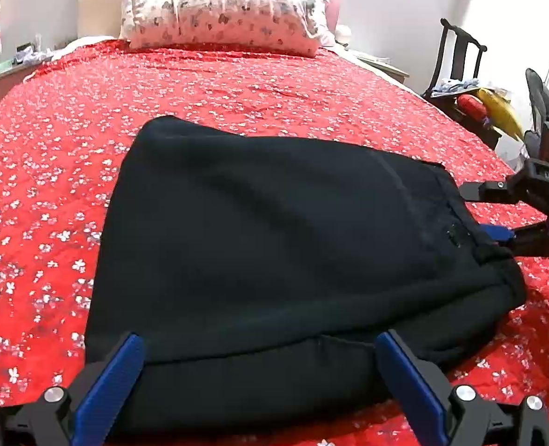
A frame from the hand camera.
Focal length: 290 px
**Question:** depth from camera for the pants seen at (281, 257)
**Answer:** 6.2 inches.

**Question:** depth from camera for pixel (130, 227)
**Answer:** 6.2 inches.

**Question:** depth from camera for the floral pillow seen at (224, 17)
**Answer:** 30.5 inches.

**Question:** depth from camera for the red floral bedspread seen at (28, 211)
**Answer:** 7.6 inches.

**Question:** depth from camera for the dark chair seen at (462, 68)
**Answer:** 56.7 inches.

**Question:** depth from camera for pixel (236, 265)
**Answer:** 5.9 inches.

